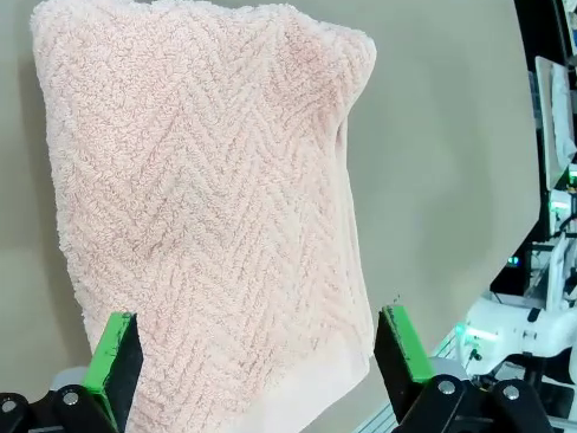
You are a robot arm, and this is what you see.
pixel (458, 118) vs pixel (430, 404) farther	Pixel (458, 118)
viewer distance to pixel (394, 219)	435 millimetres
distance pixel (527, 432) to pixel (458, 118)	542 millimetres
pixel (429, 391) distance from lens	97 millimetres
depth reading for pixel (527, 432)	78 millimetres
nearer the camera, pixel (19, 155) or pixel (416, 415)	Pixel (416, 415)
pixel (394, 219) to pixel (19, 155) dist	352 millimetres
3D dist pixel (430, 404) to pixel (429, 391)	5 millimetres
